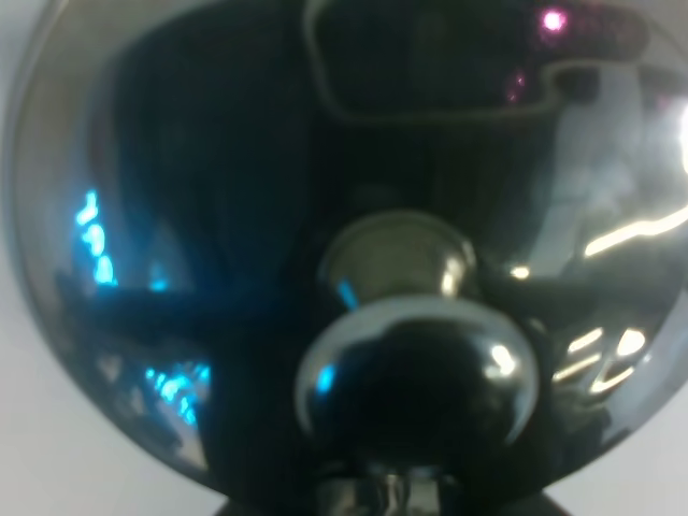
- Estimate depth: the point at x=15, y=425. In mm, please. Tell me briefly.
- Approximately 180 mm.
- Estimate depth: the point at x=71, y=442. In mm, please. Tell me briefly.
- Approximately 183 mm.
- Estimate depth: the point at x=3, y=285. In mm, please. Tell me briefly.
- Approximately 163 mm.
